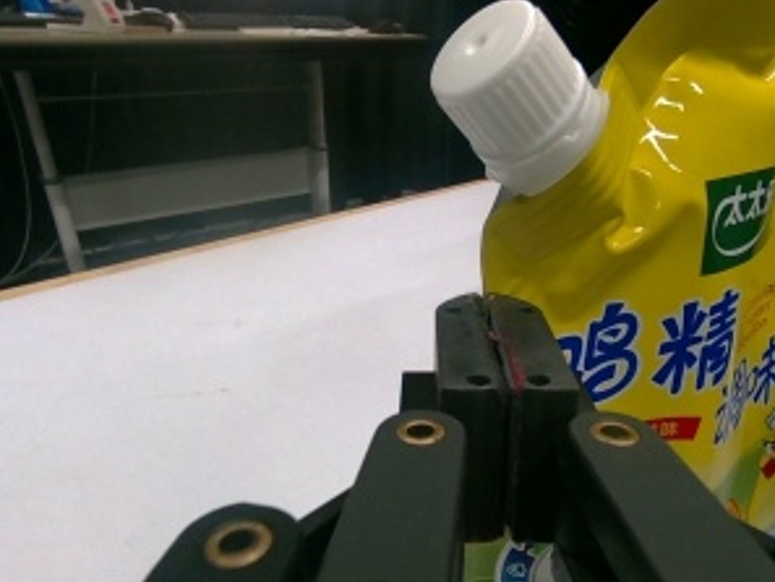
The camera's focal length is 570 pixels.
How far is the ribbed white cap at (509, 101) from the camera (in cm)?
9.2
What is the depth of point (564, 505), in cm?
7.8
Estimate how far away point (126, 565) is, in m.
0.219
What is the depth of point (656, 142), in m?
0.102
